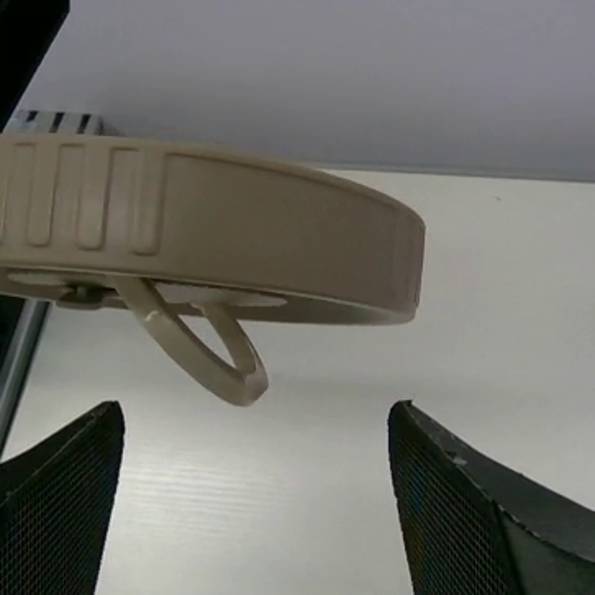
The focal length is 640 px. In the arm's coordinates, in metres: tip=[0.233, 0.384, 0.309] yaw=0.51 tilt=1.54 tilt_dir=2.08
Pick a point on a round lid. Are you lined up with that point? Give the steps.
Round lid: pixel (154, 228)
Spot straight below the gripper: (251, 420)
Offset right in the picture ≈ -0.016 m
Offset up in the picture ≈ -0.005 m, ignoring height (the point only appears above the landing spot because of the viewpoint)
Picture right, in the arm's axes = (cos(yaw), sin(yaw)) = (cos(0.51), sin(0.51)) = (0.873, 0.488)
Picture up, in the arm's axes = (-sin(yaw), cos(yaw)) = (-0.488, 0.873)
Move = offset right × picture right + offset up × picture up = -0.016 × (0.873, 0.488) + (-0.005) × (-0.488, 0.873) = (-0.012, -0.012) m
New position = tip + move = (0.233, 0.384) + (-0.012, -0.012) = (0.221, 0.372) m
Length of the move = √((-0.012)² + (-0.012)²) = 0.017 m
Lined up (within 0.02 m)? 0.017 < 0.02, so yes
